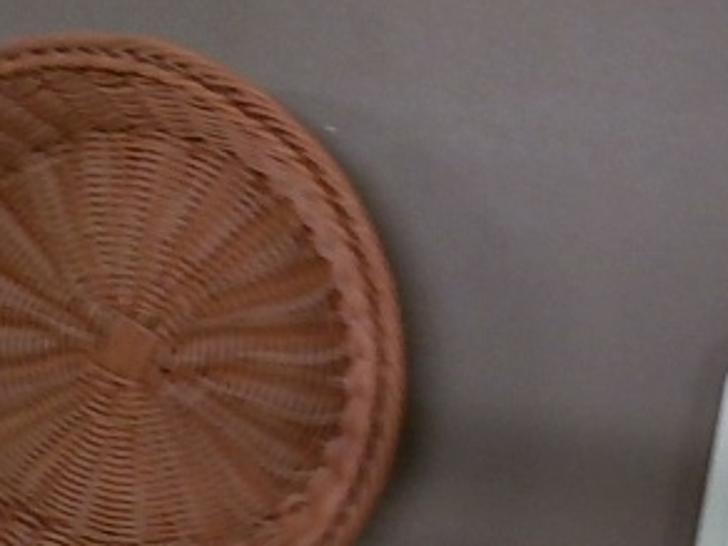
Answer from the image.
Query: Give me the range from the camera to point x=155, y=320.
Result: approx. 50.9 cm
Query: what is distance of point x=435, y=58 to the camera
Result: approx. 48.7 cm
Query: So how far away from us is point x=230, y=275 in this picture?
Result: approx. 49.9 cm
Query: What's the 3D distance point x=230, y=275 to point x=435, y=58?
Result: approx. 14.6 cm
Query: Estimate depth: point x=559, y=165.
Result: approx. 47.4 cm
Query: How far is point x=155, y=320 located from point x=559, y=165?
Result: approx. 21.6 cm
